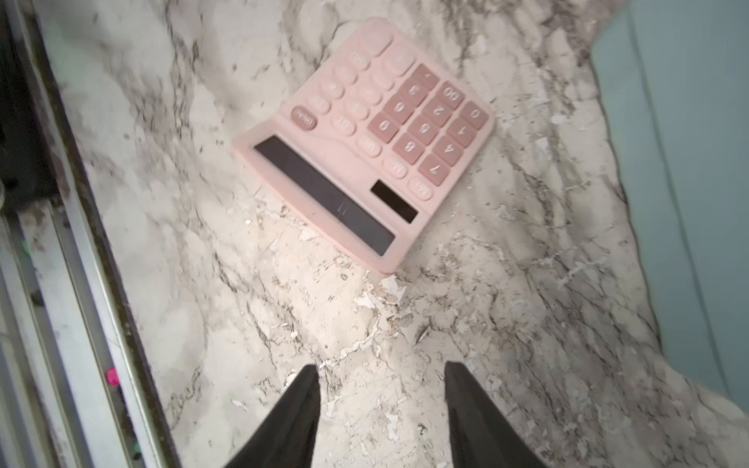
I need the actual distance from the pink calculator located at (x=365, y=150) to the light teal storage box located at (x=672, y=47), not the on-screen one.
19.8 cm

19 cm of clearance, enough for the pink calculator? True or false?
True

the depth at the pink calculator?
17.1 cm

